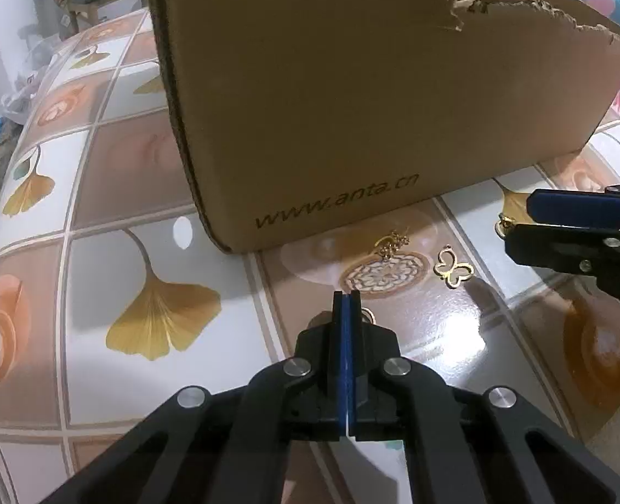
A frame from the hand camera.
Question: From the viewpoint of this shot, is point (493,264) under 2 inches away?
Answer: no

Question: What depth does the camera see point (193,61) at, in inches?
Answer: It's about 2.6 inches away.

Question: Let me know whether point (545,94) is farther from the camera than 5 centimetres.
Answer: yes

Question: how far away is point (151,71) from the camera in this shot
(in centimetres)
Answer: Looks like 24.0 centimetres.

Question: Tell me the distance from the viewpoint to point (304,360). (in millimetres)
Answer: 86 millimetres from the camera.

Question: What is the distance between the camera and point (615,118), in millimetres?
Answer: Its depth is about 220 millimetres.

